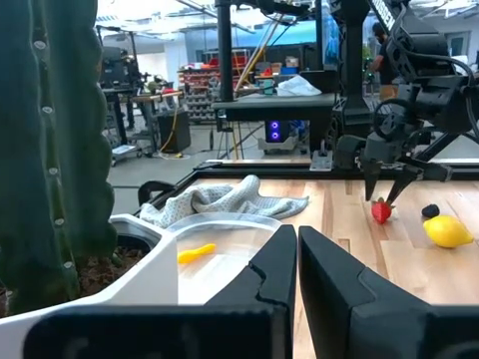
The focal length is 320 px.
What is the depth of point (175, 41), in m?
4.84
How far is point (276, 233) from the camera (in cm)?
9.9
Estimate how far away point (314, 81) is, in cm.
147.0
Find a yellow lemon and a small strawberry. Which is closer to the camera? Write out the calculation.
Yellow lemon: pixel (447, 230), depth ≈ 46.9 cm
Small strawberry: pixel (380, 207), depth ≈ 56.7 cm
Compare the depths: 46.9 < 56.7
Closer: yellow lemon
